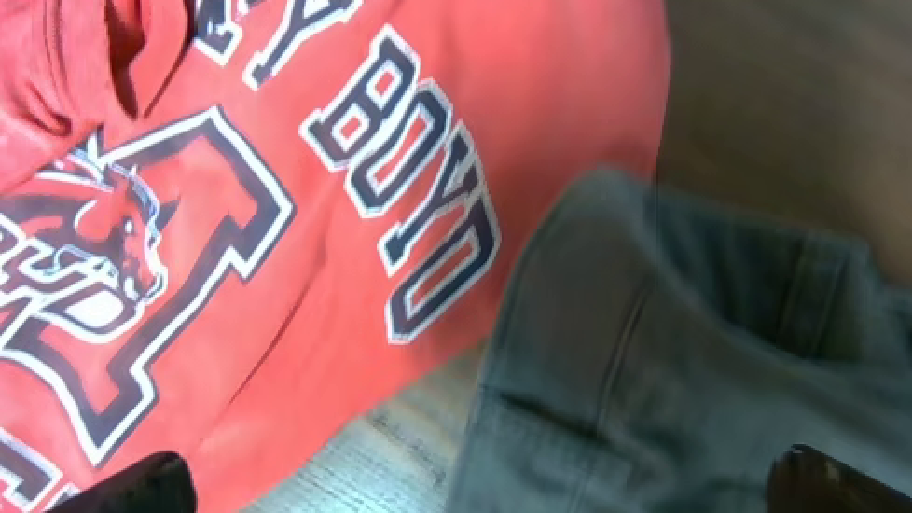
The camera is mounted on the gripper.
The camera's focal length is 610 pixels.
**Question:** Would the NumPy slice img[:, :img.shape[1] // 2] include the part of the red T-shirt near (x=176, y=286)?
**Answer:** yes

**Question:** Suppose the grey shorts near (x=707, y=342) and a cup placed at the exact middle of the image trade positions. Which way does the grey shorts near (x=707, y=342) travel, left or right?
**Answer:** left

